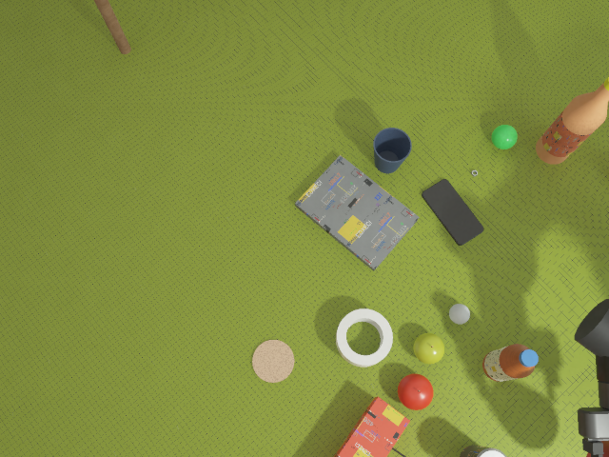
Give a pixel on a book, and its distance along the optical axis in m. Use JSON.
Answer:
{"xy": [357, 212], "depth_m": 1.318}

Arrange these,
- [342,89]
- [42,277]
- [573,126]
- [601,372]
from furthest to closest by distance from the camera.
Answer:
[342,89], [42,277], [573,126], [601,372]

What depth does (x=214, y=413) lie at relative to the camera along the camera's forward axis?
3.964 feet

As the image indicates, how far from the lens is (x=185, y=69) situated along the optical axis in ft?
4.757

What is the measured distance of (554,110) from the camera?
1.414m

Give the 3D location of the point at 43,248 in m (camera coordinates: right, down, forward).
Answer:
(-0.581, 0.043, 1.314)

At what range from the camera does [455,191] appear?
1343 mm

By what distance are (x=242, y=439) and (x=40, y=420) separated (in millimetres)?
415

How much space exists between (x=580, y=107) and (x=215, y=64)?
2.738ft

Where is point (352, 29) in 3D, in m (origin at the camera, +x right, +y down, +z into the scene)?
(0.121, -0.501, 1.483)

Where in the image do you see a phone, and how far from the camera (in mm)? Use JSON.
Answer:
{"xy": [452, 211], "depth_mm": 1329}

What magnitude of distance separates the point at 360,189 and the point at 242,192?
269 mm

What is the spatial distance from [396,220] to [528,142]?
0.380 meters

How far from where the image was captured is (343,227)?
1308mm

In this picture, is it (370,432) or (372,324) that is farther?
(372,324)

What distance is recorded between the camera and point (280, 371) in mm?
1229

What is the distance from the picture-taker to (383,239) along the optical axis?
129.9cm

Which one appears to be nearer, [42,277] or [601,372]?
[601,372]

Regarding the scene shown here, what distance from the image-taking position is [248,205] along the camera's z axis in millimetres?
1343
